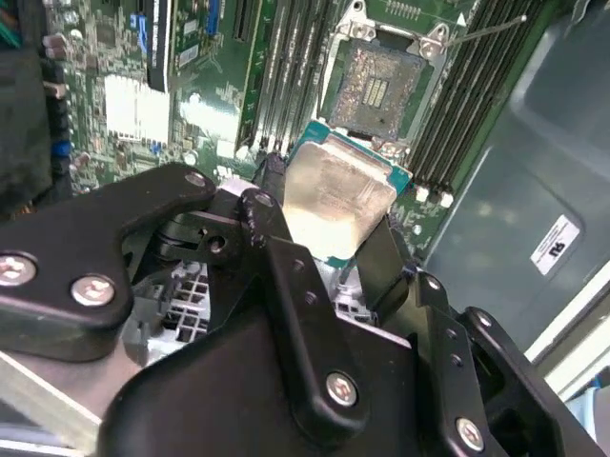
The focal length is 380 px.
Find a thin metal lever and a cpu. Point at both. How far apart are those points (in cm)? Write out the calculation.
Thin metal lever: at (486, 31), depth ~ 19.6 cm
Cpu: at (335, 190), depth ~ 14.1 cm
Offset in the image plane ~ 12.3 cm
Depth offset = 19.6 - 14.1 = 5.5 cm
Distance = sqrt(offset in the image plane**2 + depth offset**2) = sqrt(12.3**2 + 5.5**2) = 13.5 cm
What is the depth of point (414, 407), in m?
0.075
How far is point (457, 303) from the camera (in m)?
0.271
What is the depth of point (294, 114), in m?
0.268
